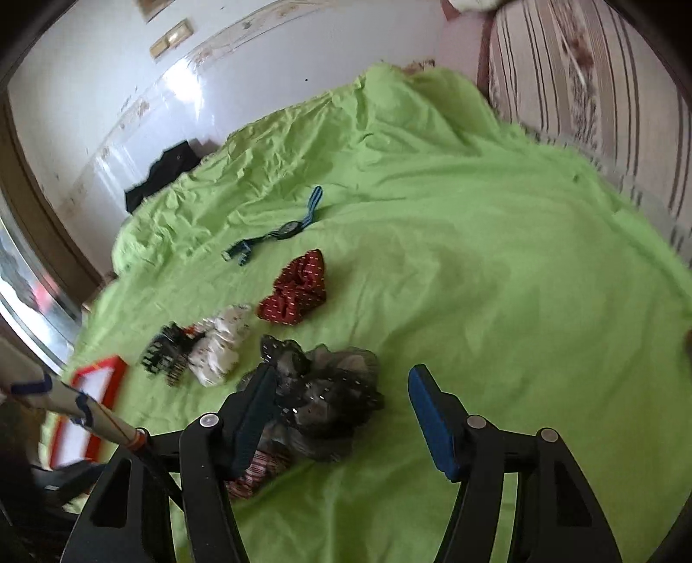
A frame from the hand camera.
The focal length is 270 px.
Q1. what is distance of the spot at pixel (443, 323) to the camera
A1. The depth is 7.7 in.

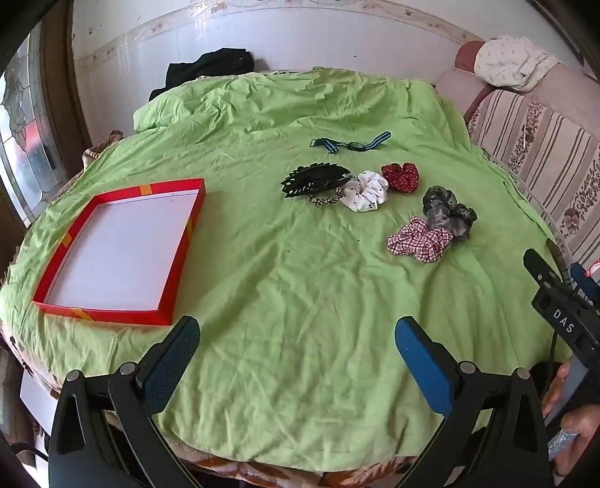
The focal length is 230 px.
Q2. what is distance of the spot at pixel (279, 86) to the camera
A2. The depth is 21.5 in.

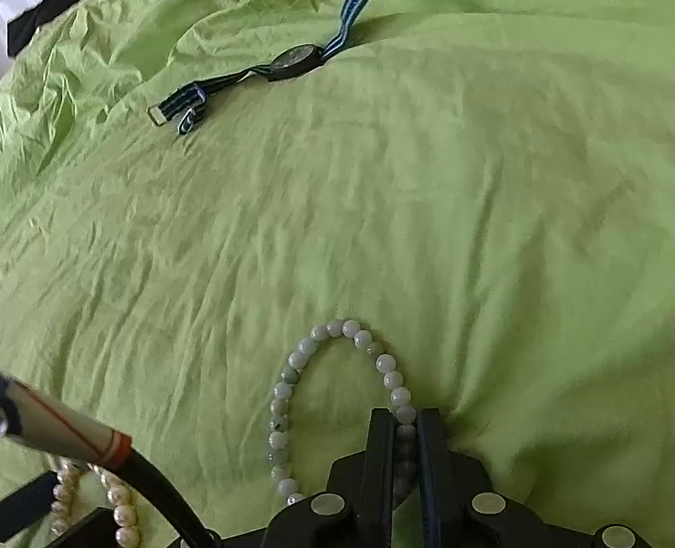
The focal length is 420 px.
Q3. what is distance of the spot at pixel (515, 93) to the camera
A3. The depth is 6.6 in.

